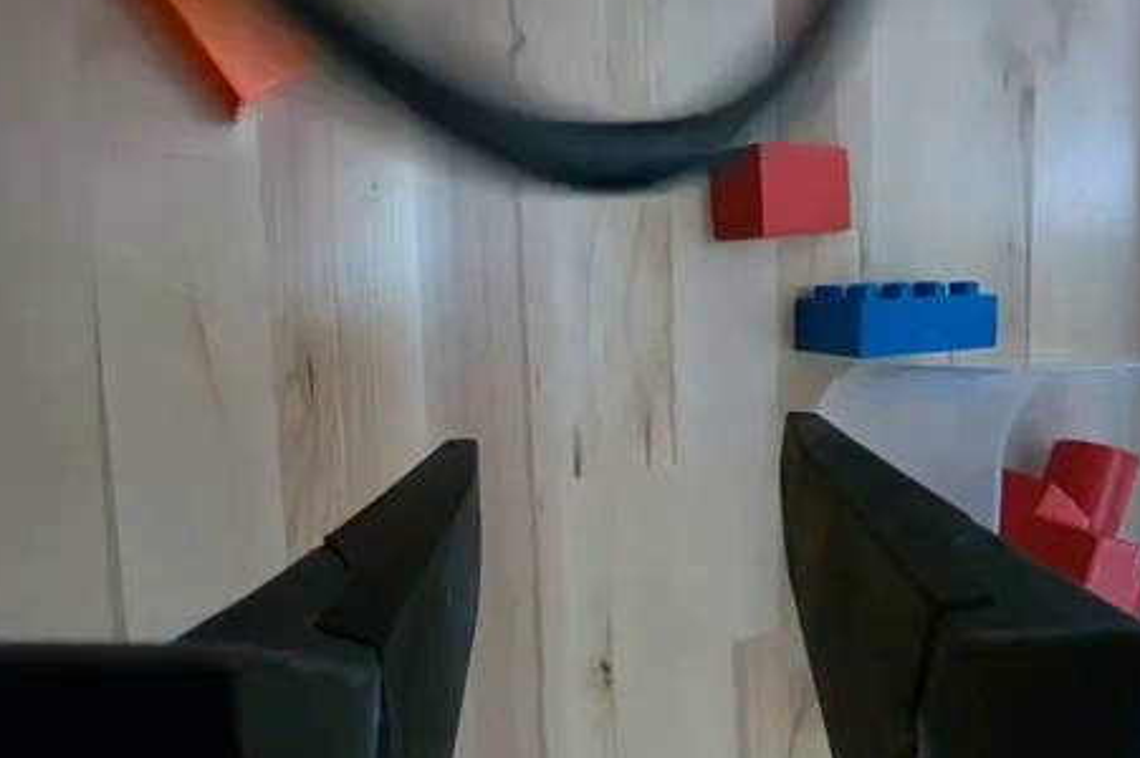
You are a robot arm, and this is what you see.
Q1. Looking at this picture, how long is the blue brick seen at <896, 319>? Say it as you would aloud.
A1. Seven centimetres.

Q2. The blue brick seen at <896, 319> less wide than 1.2 centimetres? (Y/N)
A2. N.

